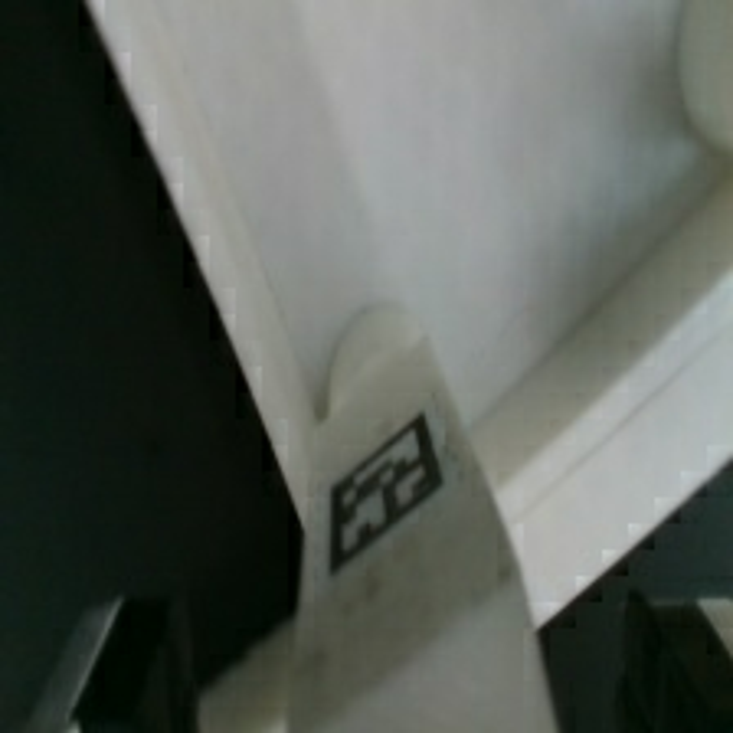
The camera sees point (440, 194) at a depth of 147 mm.
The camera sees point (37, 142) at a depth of 138 mm.
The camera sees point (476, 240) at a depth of 150 mm.
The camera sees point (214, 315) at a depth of 150 mm.
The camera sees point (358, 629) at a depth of 75 mm.
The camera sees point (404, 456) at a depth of 96 mm.
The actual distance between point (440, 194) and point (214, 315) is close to 68 mm.
